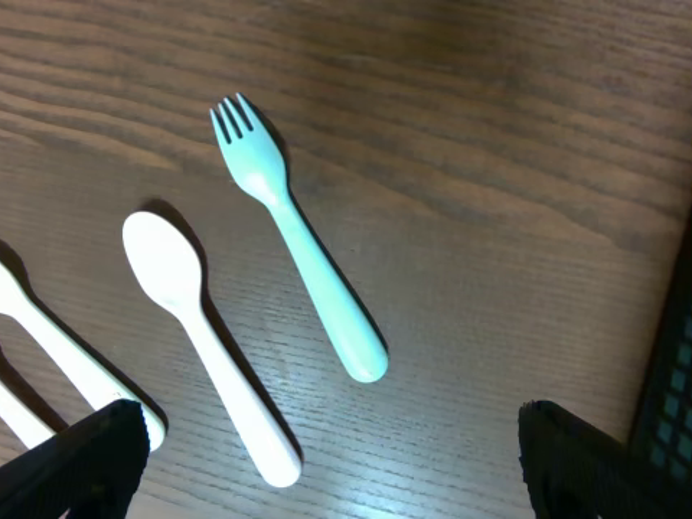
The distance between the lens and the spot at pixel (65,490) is 6.9 cm.
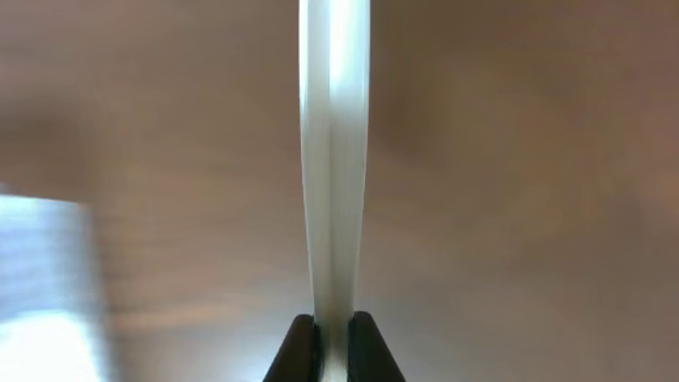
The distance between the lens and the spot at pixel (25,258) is 32.4 cm.
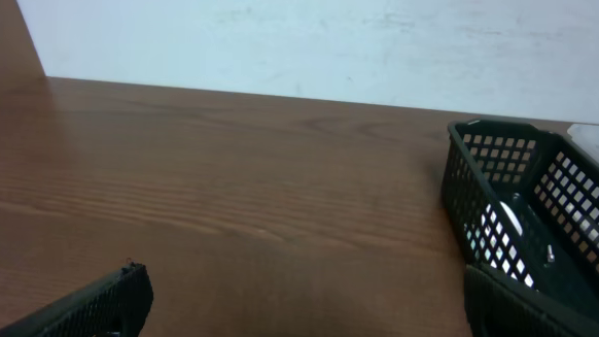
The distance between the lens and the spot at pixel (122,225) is 33.2 cm.
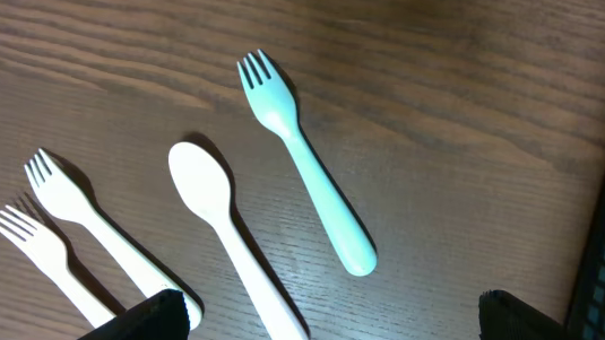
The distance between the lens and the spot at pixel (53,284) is 26.6 cm.
